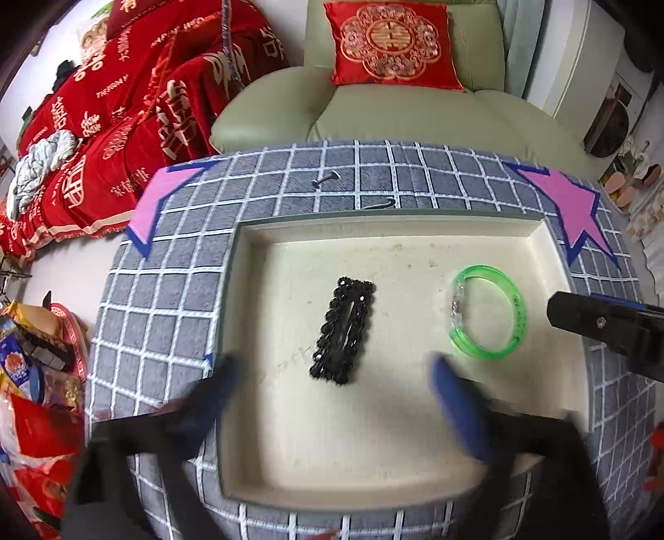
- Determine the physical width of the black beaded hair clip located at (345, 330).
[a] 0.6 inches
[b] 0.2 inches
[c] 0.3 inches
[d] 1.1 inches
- d
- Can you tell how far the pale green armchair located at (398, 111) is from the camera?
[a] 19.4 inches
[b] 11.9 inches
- a
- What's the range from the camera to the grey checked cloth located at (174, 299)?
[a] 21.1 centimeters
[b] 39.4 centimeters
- a
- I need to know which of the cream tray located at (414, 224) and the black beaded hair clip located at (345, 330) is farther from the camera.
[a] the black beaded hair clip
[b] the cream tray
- b
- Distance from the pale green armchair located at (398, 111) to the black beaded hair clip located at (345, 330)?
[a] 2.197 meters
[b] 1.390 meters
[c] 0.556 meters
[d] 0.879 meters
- c
